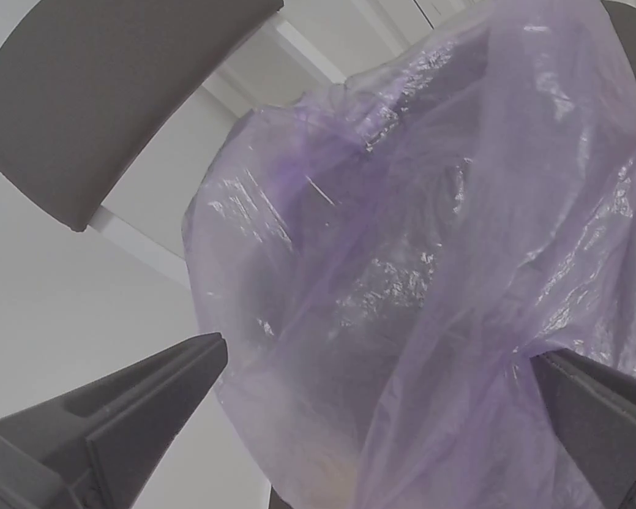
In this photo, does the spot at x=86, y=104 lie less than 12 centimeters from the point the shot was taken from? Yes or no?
No.
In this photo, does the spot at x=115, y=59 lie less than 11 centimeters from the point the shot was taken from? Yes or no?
No.
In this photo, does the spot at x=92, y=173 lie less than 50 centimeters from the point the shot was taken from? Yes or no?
Yes.
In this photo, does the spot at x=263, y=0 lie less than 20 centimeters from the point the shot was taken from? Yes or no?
No.
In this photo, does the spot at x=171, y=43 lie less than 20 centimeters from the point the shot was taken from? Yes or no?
No.
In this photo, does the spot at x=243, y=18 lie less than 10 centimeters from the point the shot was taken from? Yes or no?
No.
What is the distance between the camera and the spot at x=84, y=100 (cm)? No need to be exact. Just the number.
26
